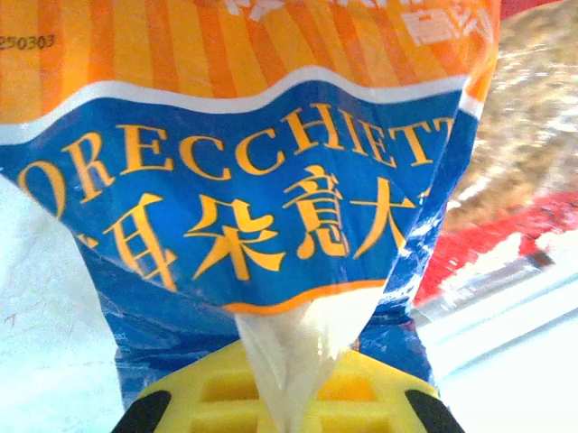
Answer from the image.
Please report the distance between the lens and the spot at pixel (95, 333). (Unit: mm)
176 mm
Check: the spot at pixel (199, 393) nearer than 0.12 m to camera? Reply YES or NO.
YES
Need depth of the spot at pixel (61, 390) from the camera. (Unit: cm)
17.8 cm
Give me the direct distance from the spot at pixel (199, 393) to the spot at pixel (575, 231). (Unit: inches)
9.9 in
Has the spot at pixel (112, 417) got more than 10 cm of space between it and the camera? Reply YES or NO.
YES
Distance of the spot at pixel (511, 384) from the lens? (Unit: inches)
10.3 in
